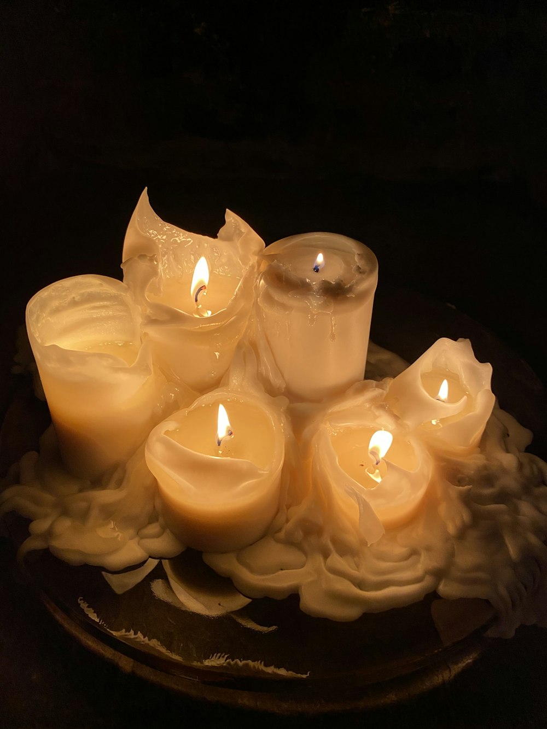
Q: Which of these is bigger in the real scene: the candle with jagged wax crown at <191, 292> or the short wide candle at <315, 314>?
A: the candle with jagged wax crown
Q: Looking at the picture, what's the actual width of the candle with jagged wax crown at <191, 292>? A rough figure will do. Say it as you would aloud.
A: sixty-nine millimetres
Q: Is the candle with broken wax rim at <219, 470> nearer to the camera than the candle with jagged wax crown at <191, 292>, or the other way round?
A: the candle with broken wax rim
Q: Determine the length of the white candle at <92, 370>. A rough figure will do. Say it as you would aloud.
A: one hundred eight millimetres
Q: how wide would u say the short wide candle at <315, 314> is
A rough figure will do. Say it as you would aloud.
A: sixty-one millimetres
Q: I need the actual distance from the short wide candle at <315, 314> to the white candle at <92, 370>, not the on-screen one. A rough figure will do. Say it as you would aloud.
A: one hundred twenty-one millimetres
